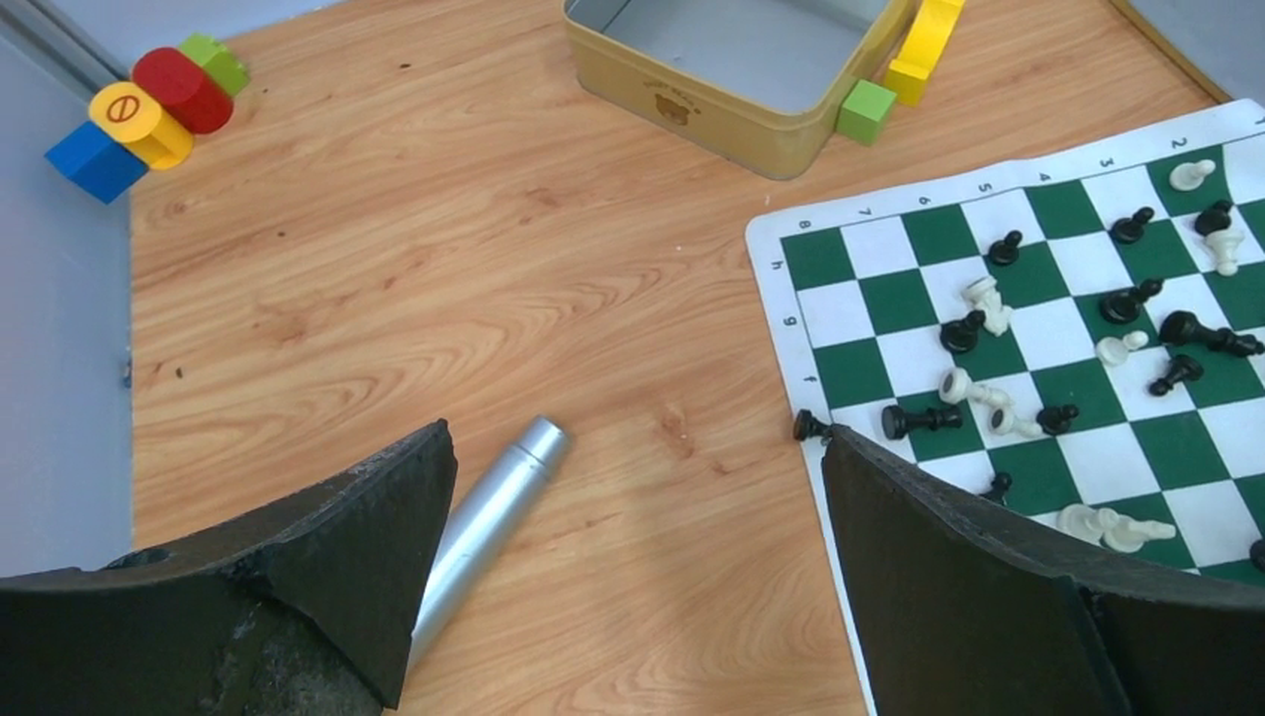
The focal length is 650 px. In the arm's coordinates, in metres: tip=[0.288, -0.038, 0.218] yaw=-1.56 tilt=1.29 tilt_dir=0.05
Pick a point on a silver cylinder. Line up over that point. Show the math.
Silver cylinder: pixel (490, 513)
Spot straight below the gripper: (693, 546)
Gap right in the picture ≈ -0.101 m
Gap up in the picture ≈ 0.014 m
Picture right, in the arm's axes = (cos(yaw), sin(yaw)) = (cos(-1.56), sin(-1.56)) = (0.011, -1.000)
Picture up, in the arm's axes = (-sin(yaw), cos(yaw)) = (1.000, 0.011)
Move = gap right × picture right + gap up × picture up = -0.101 × (0.011, -1.000) + 0.014 × (1.000, 0.011) = (0.013, 0.101) m
New position = tip + move = (0.288, -0.038) + (0.013, 0.101) = (0.301, 0.063) m
Length of the move = √(0.013² + 0.101²) = 0.102 m
Lined up to begin with (within 0.02 m)? 0.102 ≥ 0.02, so no
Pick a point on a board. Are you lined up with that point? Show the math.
Board: pixel (867, 261)
Spot straight below the gripper: (693, 546)
Gap right in the picture ≈ 0.108 m
Gap up in the picture ≈ 0.163 m
Picture right, in the arm's axes = (cos(yaw), sin(yaw)) = (cos(-1.56), sin(-1.56)) = (0.011, -1.000)
Picture up, in the arm's axes = (-sin(yaw), cos(yaw)) = (1.000, 0.011)
Move = gap right × picture right + gap up × picture up = 0.108 × (0.011, -1.000) + 0.163 × (1.000, 0.011) = (0.164, -0.106) m
New position = tip + move = (0.288, -0.038) + (0.164, -0.106) = (0.452, -0.144) m
Length of the move = √(0.164² + (-0.106)²) = 0.195 m
Lined up (within 0.02 m)? 0.195 ≥ 0.02, so no
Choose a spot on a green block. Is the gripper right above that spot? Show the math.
Green block: pixel (871, 100)
Spot straight below the gripper: (693, 546)
Gap right in the picture ≈ 0.118 m
Gap up in the picture ≈ 0.260 m
Picture right, in the arm's axes = (cos(yaw), sin(yaw)) = (cos(-1.56), sin(-1.56)) = (0.011, -1.000)
Picture up, in the arm's axes = (-sin(yaw), cos(yaw)) = (1.000, 0.011)
Move = gap right × picture right + gap up × picture up = 0.118 × (0.011, -1.000) + 0.260 × (1.000, 0.011) = (0.261, -0.115) m
New position = tip + move = (0.288, -0.038) + (0.261, -0.115) = (0.549, -0.153) m
Length of the move = √(0.261² + (-0.115)²) = 0.285 m
Lined up (within 0.02 m)? 0.285 ≥ 0.02, so no
